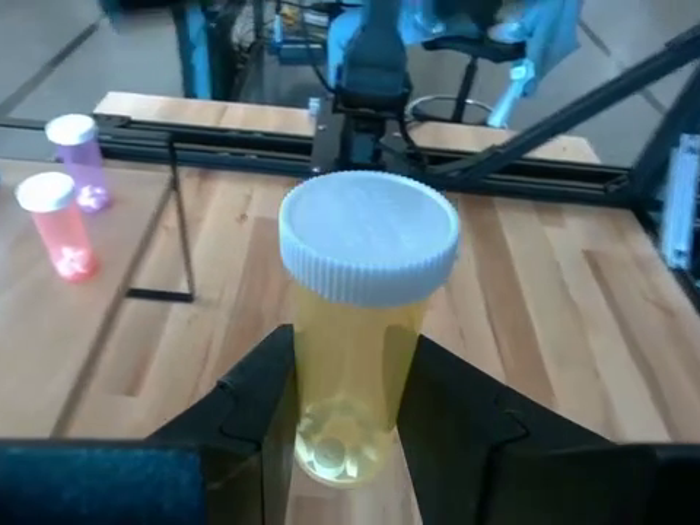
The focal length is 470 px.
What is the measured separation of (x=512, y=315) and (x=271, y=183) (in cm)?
32.7

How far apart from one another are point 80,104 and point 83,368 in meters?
2.523

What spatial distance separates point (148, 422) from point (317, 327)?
0.346 m

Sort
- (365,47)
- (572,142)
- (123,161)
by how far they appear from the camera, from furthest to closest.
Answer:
1. (572,142)
2. (123,161)
3. (365,47)

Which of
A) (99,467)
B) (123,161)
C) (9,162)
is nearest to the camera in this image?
(99,467)

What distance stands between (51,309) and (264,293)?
23.5 centimetres

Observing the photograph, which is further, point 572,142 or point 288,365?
point 572,142

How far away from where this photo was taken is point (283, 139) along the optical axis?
64.3 cm

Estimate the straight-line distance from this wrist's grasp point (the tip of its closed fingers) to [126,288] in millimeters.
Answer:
218

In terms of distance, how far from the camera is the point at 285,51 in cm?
237.8

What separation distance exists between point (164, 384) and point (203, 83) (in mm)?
1673

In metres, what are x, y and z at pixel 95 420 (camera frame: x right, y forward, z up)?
(-0.202, 0.356, -0.126)

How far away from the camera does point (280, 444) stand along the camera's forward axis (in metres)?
0.070

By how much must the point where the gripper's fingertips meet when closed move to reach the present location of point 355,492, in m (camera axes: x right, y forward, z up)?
(0.003, 0.237, -0.149)

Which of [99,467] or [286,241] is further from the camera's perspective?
[286,241]

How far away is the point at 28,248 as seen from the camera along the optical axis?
28.1 centimetres

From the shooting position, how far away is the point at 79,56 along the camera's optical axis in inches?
104.73

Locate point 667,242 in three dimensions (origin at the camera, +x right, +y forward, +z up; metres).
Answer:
(0.373, 0.588, 0.023)

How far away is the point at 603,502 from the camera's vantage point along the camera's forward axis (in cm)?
4.3

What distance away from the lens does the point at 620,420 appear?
1.377 ft

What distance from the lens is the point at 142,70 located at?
102.48 inches

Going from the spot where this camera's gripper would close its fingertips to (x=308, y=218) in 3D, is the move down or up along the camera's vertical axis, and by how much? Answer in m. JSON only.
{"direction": "up", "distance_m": 0.027}

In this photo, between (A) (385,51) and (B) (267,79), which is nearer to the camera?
(A) (385,51)

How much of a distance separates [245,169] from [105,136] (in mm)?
197

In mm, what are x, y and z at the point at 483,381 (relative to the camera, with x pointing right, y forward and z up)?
(22, 79, -20)

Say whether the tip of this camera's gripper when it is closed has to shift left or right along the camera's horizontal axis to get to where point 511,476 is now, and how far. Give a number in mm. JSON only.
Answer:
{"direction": "right", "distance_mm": 18}

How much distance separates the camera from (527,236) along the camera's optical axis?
1.914 ft
